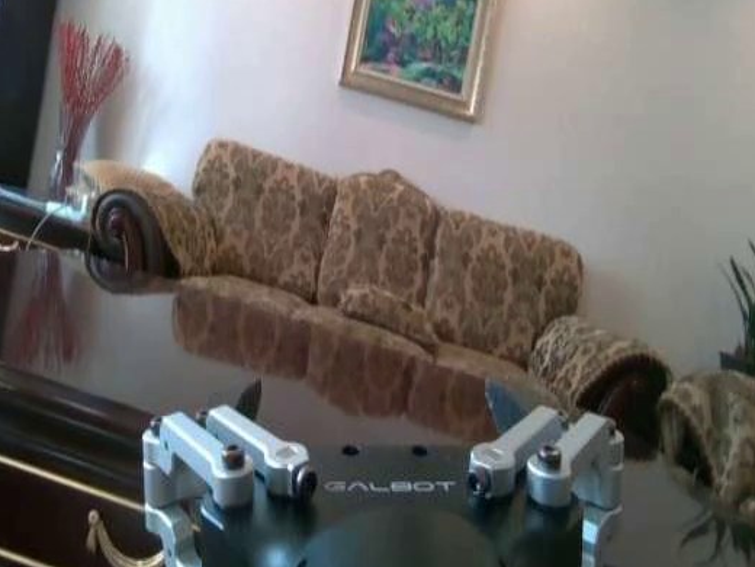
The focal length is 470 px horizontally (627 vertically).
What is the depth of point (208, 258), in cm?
232.5
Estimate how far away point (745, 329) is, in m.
2.41
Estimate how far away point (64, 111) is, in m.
2.63
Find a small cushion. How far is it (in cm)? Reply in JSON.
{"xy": [366, 303], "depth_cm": 195.8}
